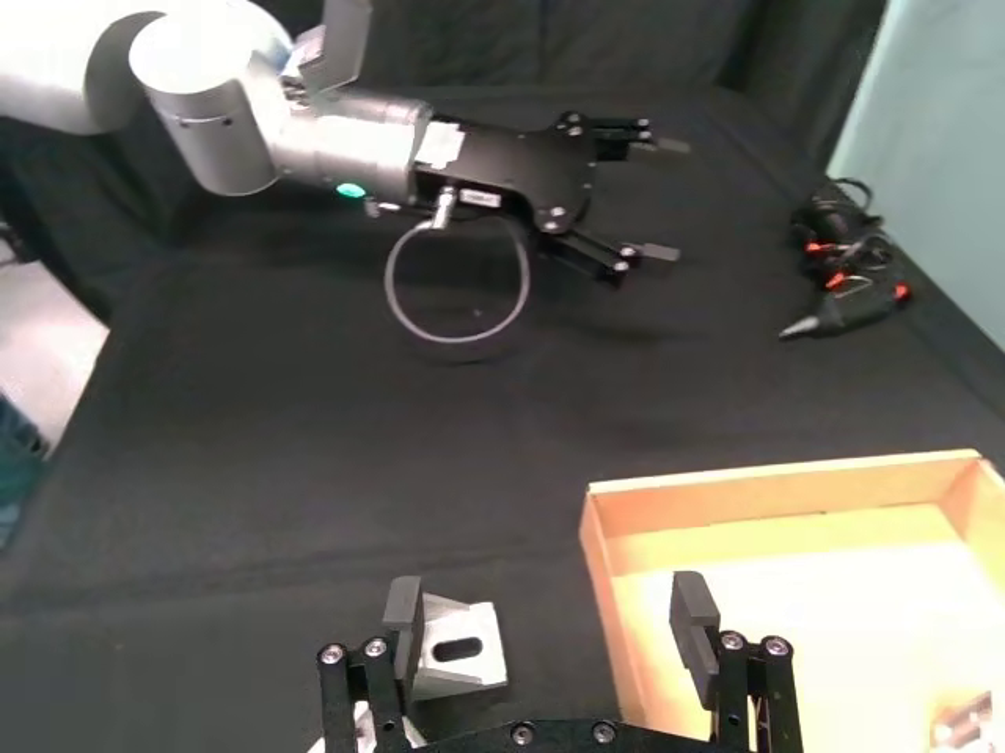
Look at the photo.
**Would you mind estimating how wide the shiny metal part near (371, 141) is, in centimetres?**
4.9

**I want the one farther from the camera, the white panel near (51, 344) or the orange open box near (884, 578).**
white panel

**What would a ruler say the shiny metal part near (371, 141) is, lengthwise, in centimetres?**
7.0

